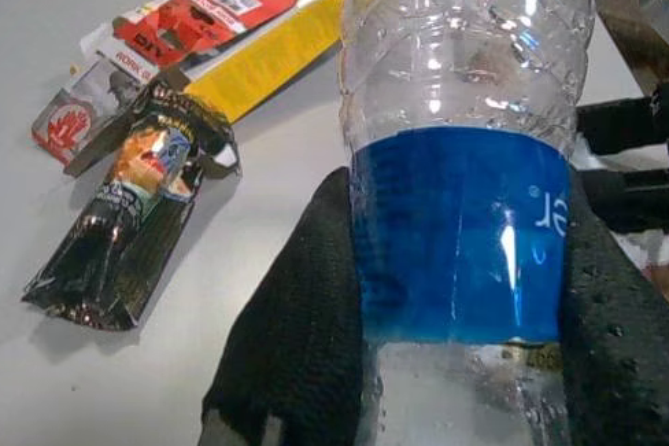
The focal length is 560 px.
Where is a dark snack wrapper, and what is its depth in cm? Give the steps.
Location: (130, 205)
Edges: (77, 324), (203, 104)
Apparent span = sqrt((203 - 77)^2 + (324 - 104)^2) = 254 px
Real span: about 10.5 cm
Distance from the camera = focal length * real span / apparent span = 560 * 10.5 / 254 = 23.1 cm
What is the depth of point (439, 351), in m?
0.07
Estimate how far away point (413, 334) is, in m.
0.07
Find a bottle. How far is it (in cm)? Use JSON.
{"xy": [466, 40], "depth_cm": 8.1}
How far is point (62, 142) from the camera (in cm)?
28.4
